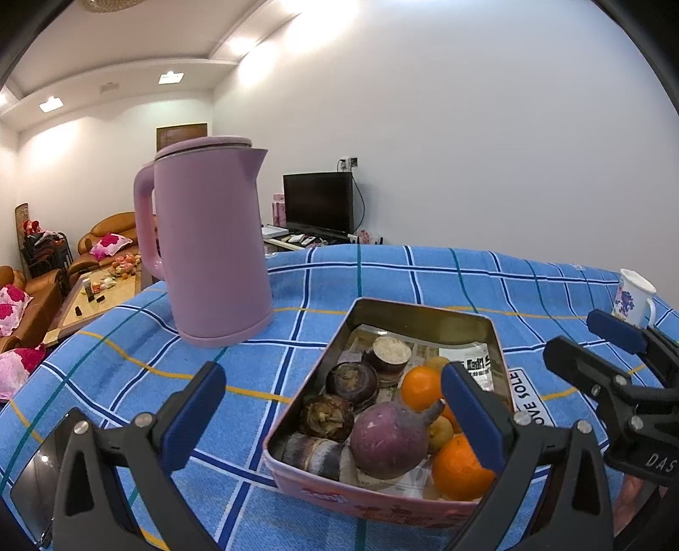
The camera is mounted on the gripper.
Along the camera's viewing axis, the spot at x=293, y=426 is 147 mm out.
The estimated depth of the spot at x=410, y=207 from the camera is 1516 mm.
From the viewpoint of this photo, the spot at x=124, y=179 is 2621 mm away.
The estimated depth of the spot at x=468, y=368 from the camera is 223 mm.
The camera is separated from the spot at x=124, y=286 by 1225 mm.
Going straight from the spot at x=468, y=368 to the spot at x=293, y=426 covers 176 mm.
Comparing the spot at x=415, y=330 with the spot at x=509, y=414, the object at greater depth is the spot at x=415, y=330.
